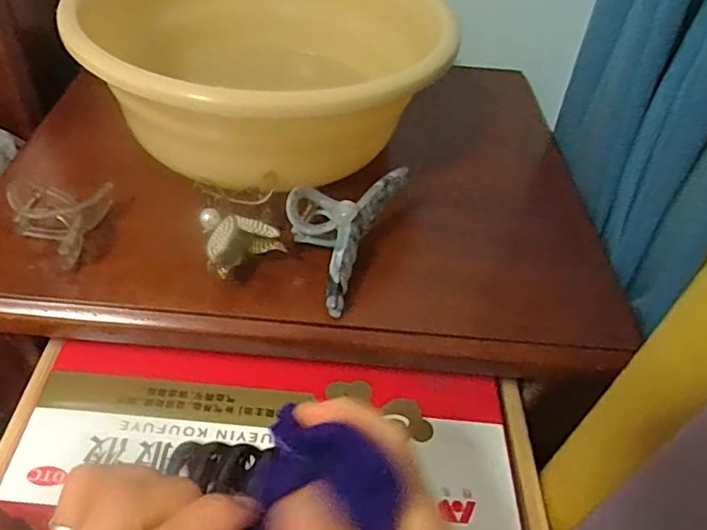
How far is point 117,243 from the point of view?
399mm

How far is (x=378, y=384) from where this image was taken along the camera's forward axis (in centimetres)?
42.5

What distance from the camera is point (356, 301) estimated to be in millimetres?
382

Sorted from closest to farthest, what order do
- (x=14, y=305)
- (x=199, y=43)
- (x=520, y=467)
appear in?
(x=14, y=305)
(x=520, y=467)
(x=199, y=43)

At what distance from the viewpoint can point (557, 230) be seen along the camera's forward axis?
1.520 ft

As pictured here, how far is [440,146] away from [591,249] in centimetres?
15.9

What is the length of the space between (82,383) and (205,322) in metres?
0.110

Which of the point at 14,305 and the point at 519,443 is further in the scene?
the point at 519,443

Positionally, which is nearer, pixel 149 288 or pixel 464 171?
pixel 149 288

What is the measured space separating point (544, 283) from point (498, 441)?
11.8cm

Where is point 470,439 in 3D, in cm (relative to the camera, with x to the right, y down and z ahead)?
(8.2, 12.3, 40.1)

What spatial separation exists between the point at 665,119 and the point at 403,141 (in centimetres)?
20.4

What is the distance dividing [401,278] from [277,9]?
31.6 centimetres

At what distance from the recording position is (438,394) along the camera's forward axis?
42.4 centimetres

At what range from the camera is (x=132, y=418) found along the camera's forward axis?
37.9 centimetres

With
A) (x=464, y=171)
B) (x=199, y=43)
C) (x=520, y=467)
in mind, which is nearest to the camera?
(x=520, y=467)

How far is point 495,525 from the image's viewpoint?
0.363 m

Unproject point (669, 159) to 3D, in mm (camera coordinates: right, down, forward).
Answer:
(203, -68, 377)

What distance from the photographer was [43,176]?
17.49 inches

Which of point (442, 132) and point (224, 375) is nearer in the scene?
point (224, 375)

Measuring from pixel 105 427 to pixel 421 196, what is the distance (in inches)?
11.61

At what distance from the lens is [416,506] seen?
0.700 ft

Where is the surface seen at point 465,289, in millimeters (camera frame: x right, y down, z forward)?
(80, 18, 409)
